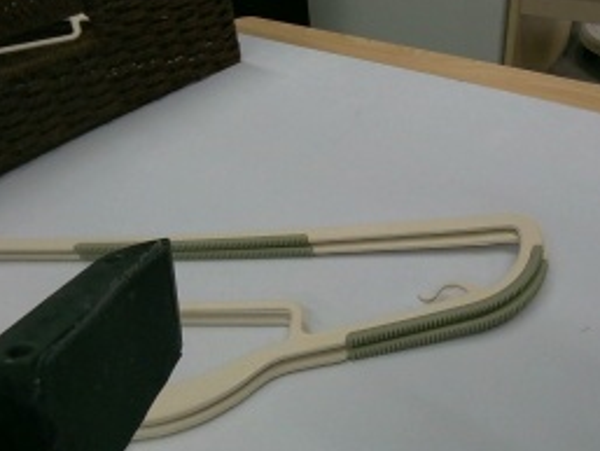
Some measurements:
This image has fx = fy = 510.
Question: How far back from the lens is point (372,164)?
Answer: ~37 centimetres

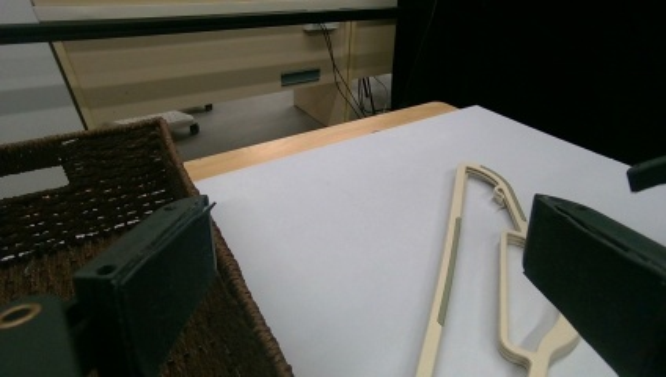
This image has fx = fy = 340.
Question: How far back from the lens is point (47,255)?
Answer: ~33 centimetres

